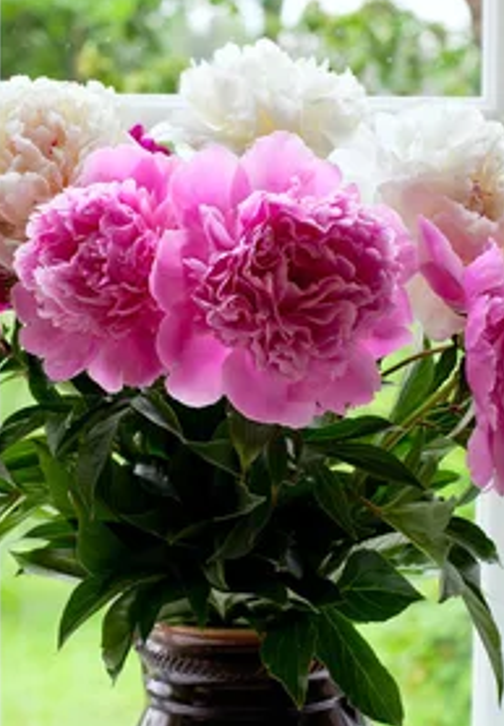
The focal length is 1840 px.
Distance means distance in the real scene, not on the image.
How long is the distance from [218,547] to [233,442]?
83mm

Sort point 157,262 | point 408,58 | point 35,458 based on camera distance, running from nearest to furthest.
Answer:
point 157,262 < point 35,458 < point 408,58

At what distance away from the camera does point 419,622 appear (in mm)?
1725

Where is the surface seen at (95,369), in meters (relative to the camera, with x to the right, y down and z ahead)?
(-0.09, 0.00, 1.11)

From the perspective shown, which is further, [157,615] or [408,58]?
[408,58]

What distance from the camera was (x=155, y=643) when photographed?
129 cm

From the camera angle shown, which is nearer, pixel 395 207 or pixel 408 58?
pixel 395 207

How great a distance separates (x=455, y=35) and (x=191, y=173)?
2.13 ft

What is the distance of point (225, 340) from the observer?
1.05 meters

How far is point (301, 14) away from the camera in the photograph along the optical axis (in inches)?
66.5

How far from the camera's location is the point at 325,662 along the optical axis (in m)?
1.22

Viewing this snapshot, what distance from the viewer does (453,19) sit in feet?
5.50

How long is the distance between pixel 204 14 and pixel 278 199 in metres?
0.72

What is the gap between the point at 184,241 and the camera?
1080 mm

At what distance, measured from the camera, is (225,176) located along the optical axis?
1.10 metres

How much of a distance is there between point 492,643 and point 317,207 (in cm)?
36

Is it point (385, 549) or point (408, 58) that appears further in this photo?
point (408, 58)

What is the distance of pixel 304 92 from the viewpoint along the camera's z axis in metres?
1.16

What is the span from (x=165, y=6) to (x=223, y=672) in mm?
712

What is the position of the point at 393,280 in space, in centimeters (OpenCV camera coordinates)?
(8, -5, 106)

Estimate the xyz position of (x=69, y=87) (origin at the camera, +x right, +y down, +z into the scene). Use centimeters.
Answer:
(-12, -18, 118)

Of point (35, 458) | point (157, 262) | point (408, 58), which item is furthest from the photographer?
point (408, 58)

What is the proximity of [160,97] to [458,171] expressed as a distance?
448 mm
